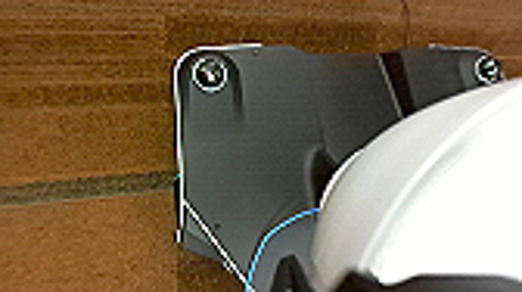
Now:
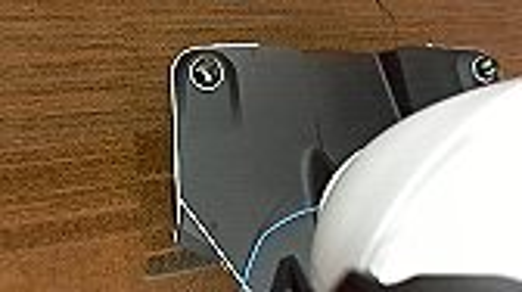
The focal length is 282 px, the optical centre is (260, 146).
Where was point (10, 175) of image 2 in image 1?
[51, 40]
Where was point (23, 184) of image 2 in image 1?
[62, 49]
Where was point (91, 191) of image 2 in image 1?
[124, 62]
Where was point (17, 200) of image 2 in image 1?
[56, 63]
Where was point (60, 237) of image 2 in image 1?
[94, 100]
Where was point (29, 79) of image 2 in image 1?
out of view
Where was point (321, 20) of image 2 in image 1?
out of view
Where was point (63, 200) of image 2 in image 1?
[98, 68]
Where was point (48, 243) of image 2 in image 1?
[82, 105]
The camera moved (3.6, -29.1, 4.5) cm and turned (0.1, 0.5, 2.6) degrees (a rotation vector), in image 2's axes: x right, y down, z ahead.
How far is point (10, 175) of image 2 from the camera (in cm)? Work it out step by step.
Match in image 1: (51, 40)
Lens distortion: small
Corrected for the turn = (51, 40) rotated by (-0.1, -0.5, -2.6) degrees = (43, 50)
Shift in y = 50 − 175 = -125 px
Pixels from centre = 50 − 146 = -96 px
Depth = (focal length × move down − pixels from centre × move ahead) ÷ shift = (282 × (-29.1) − (-96) × 4.5) ÷ (-125) = (-8206.2 − (-432)) ÷ (-125) = -7774.2 ÷ (-125) = 62.2 cm
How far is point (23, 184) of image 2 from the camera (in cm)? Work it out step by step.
Match in image 1: (62, 49)
Lens distortion: small
Corrected for the turn = (62, 49) rotated by (-0.1, -0.5, -2.6) degrees = (54, 58)
Shift in y = 58 − 184 = -126 px
Pixels from centre = 58 − 146 = -88 px
Depth = (focal length × move down − pixels from centre × move ahead) ÷ shift = (282 × (-29.1) − (-88) × 4.5) ÷ (-126) = (-8206.2 − (-396)) ÷ (-126) = -7810.2 ÷ (-126) = 62.0 cm
